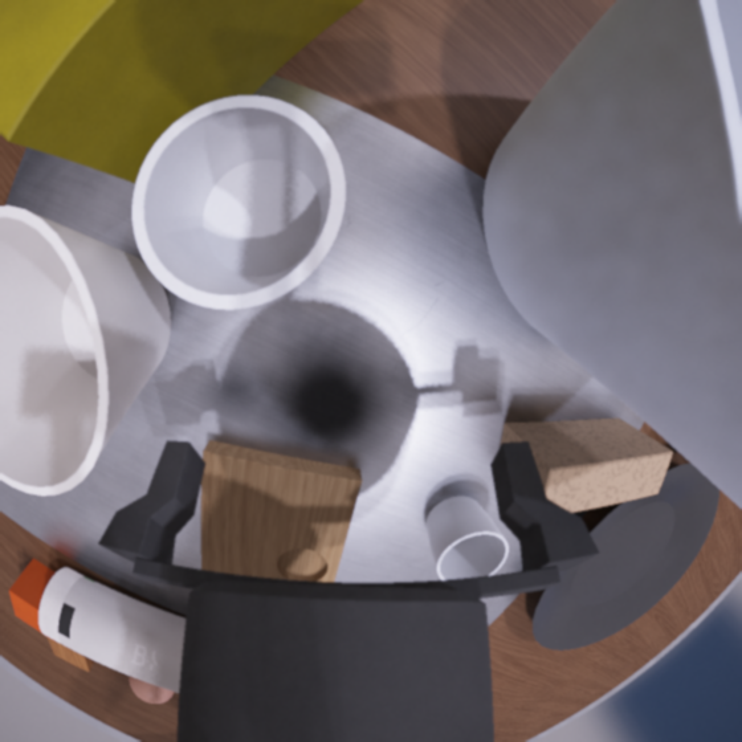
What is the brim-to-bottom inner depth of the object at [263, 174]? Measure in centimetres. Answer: About 4.7 cm
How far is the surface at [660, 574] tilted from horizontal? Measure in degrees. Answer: About 24°
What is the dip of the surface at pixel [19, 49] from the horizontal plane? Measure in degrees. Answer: About 0°
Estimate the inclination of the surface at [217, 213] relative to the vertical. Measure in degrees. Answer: About 90°
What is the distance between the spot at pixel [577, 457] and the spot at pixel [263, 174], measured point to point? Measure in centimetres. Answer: About 17.7 cm
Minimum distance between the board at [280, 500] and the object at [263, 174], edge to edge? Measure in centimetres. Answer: About 7.3 cm
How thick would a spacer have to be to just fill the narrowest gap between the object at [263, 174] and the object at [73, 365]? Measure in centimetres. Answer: About 1.1 cm
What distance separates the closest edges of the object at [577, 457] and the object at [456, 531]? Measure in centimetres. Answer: About 2.0 cm
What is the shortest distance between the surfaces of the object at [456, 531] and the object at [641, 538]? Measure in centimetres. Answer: About 6.0 cm
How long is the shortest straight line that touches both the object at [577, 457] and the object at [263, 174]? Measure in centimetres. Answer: About 11.5 cm
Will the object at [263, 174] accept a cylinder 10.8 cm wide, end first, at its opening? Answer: No
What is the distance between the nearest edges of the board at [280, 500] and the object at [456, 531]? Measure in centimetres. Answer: About 4.1 cm
